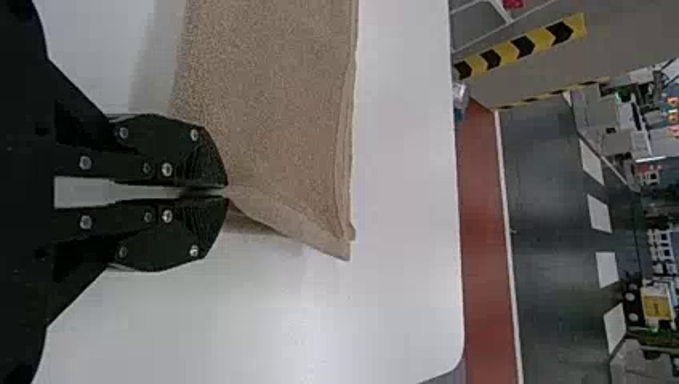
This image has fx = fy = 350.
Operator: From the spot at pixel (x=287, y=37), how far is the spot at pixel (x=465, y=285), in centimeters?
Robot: 214 cm
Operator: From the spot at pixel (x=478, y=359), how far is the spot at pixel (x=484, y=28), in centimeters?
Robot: 207 cm
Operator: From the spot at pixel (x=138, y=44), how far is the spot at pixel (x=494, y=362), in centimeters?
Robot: 267 cm
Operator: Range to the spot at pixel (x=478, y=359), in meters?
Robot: 2.14 m
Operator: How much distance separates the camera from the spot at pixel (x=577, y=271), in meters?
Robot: 4.37 m
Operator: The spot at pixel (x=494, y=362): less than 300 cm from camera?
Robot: yes
